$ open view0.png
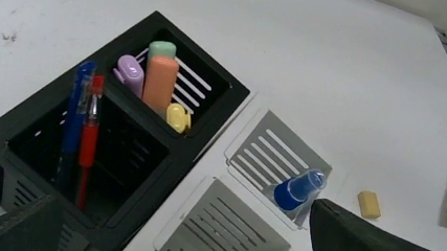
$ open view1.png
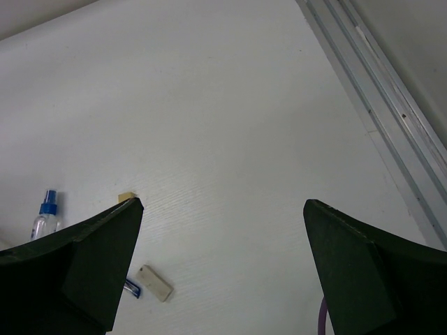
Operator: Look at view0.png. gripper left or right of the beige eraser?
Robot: left
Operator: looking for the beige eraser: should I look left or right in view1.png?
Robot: left
